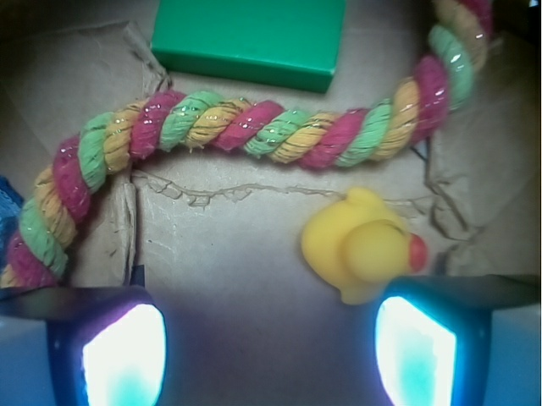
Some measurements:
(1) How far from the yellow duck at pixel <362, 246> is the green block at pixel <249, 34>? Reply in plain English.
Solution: The Euclidean distance from the green block at pixel <249, 34> to the yellow duck at pixel <362, 246> measures 7.5 cm.
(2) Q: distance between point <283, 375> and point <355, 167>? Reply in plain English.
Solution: The distance separating point <283, 375> and point <355, 167> is roughly 7.7 cm.
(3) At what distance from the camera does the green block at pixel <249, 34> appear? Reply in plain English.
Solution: The green block at pixel <249, 34> lies at roughly 8.9 cm from the camera.
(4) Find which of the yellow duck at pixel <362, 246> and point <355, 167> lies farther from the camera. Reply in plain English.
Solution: Looking at the yellow duck at pixel <362, 246> and point <355, 167>, the one further back is point <355, 167>.
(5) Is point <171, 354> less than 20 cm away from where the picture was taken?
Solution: yes
